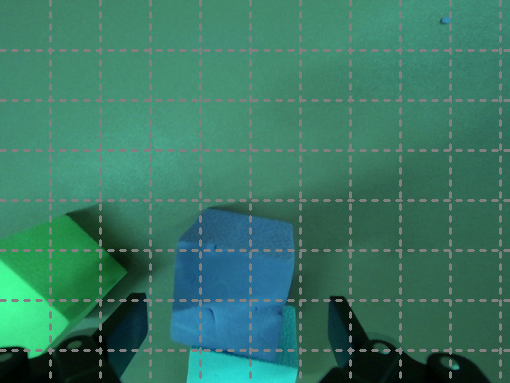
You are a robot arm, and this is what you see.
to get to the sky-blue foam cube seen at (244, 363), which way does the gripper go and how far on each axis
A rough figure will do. 3 millimetres right, 28 millimetres down, 2 millimetres back
